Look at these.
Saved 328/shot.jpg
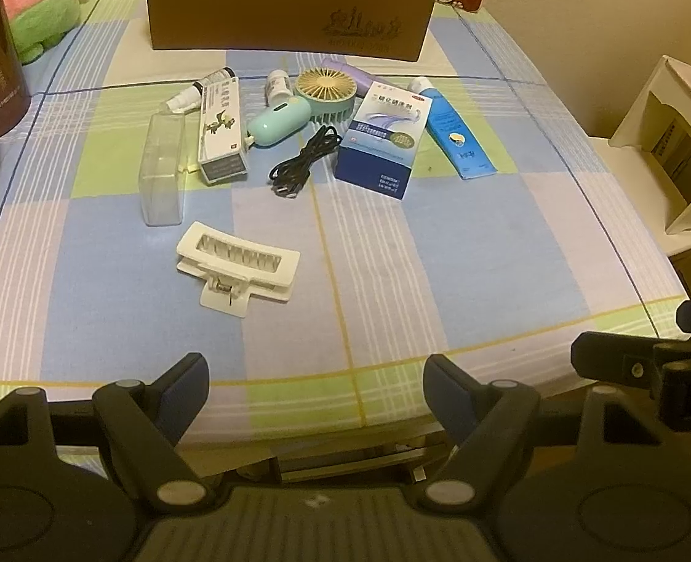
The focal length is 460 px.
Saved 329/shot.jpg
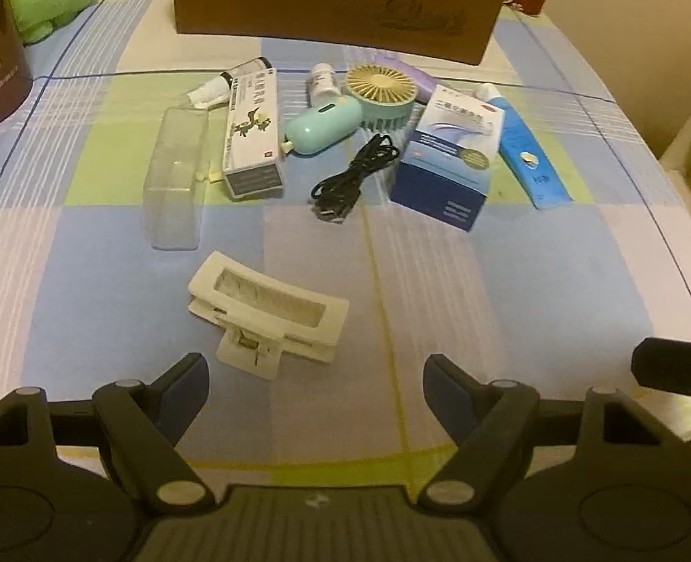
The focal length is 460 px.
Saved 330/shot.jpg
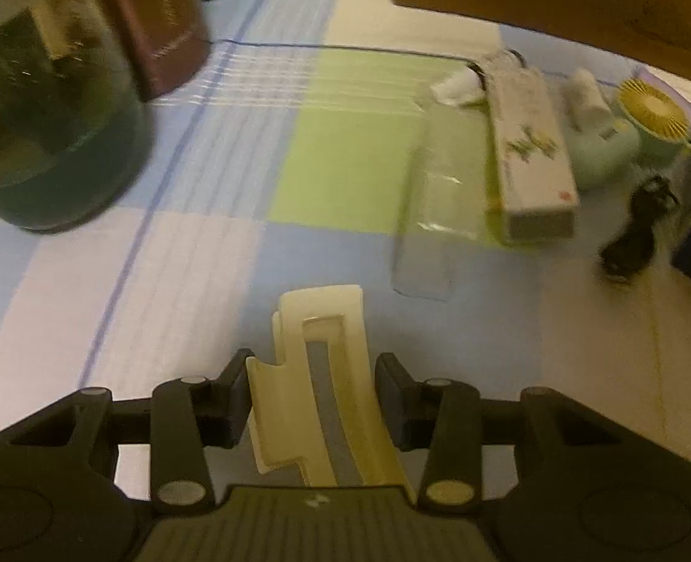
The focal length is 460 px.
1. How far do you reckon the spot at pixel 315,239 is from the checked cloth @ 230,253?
46 mm
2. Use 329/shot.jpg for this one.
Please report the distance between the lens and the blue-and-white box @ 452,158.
309 mm
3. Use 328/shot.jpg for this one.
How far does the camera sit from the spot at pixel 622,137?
1077 mm
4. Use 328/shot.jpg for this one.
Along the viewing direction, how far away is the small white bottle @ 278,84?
437 mm
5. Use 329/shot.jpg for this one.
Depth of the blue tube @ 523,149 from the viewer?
380 mm
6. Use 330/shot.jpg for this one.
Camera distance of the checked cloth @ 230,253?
238 mm
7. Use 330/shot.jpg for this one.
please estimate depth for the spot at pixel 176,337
215 mm
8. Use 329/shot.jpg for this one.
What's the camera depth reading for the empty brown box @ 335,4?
399 mm
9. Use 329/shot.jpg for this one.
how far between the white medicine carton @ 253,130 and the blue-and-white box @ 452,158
140 mm
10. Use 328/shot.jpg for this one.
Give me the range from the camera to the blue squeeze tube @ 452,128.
460 mm
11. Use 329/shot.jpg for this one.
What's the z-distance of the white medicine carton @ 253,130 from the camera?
303 mm
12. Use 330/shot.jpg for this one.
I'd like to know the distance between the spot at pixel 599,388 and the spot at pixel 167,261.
233 mm
